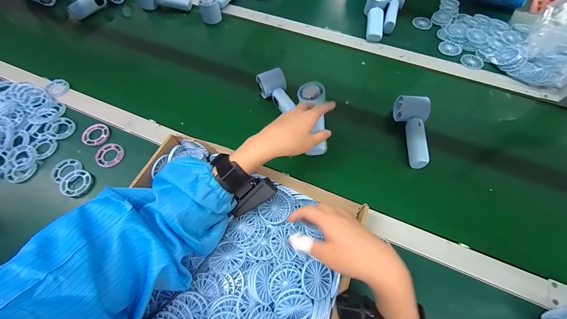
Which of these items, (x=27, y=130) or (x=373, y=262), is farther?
(x=27, y=130)

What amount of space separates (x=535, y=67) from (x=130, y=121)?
35.48 inches

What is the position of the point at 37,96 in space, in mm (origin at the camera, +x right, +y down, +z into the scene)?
(-530, -135, 518)

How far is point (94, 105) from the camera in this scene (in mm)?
516

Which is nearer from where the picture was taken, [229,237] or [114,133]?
[229,237]

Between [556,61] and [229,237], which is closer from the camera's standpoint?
[229,237]

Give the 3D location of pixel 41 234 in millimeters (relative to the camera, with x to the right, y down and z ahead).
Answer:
(-229, 71, 227)

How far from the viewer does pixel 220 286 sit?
0.325 metres

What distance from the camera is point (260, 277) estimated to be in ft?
1.094

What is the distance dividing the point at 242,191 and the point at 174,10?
70.6cm

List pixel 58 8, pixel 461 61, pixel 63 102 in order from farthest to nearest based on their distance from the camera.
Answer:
pixel 58 8 → pixel 461 61 → pixel 63 102

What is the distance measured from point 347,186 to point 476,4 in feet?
2.200

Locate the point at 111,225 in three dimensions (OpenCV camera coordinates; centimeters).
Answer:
(-18.8, 7.1, 26.2)

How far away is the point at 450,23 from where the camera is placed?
2.136ft

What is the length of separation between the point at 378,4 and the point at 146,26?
0.750 meters

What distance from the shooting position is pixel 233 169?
1.031ft

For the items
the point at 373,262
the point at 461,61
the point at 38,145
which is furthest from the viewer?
the point at 461,61

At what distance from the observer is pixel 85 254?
0.219 meters

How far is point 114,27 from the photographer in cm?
77.1

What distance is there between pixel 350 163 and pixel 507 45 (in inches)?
19.10

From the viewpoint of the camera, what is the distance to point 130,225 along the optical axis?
0.260 m

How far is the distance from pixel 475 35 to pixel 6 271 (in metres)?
0.927

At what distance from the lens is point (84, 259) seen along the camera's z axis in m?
0.216
